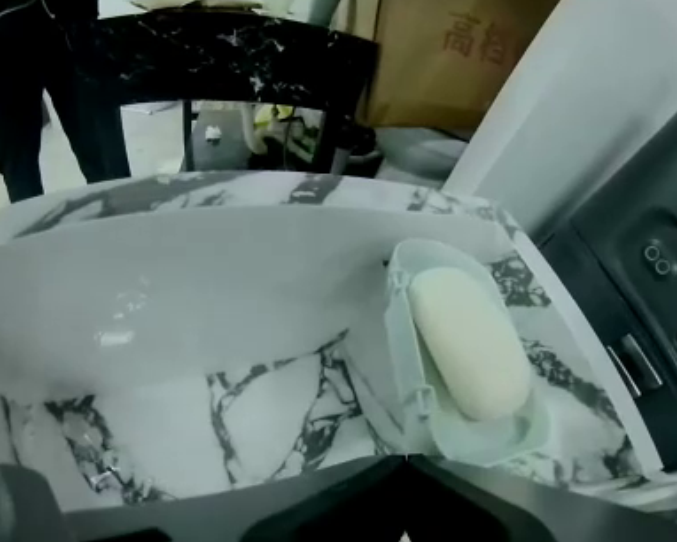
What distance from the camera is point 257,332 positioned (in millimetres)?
202

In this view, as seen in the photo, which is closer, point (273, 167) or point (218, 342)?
point (218, 342)

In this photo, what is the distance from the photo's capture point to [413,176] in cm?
86.7

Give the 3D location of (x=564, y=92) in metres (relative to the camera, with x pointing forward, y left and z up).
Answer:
(0.333, -0.359, 0.339)

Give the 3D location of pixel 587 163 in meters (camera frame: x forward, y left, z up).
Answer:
(0.467, -0.570, 0.298)

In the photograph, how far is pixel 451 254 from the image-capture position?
0.529 ft

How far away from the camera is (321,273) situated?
168 millimetres

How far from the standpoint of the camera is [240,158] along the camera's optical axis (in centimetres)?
98.5

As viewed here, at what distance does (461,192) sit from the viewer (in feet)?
1.749

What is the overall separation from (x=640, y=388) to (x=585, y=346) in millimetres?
343

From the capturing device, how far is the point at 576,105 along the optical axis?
351mm

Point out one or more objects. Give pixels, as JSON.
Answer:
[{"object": "soap dish", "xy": [445, 415]}]

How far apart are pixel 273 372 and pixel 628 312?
1.600 ft

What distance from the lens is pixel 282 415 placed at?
21.5cm

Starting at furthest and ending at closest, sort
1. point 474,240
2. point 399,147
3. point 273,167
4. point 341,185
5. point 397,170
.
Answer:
point 273,167
point 397,170
point 399,147
point 474,240
point 341,185

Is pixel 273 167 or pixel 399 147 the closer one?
pixel 399 147

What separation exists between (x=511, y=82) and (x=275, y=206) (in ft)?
1.754

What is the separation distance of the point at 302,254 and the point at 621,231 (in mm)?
460
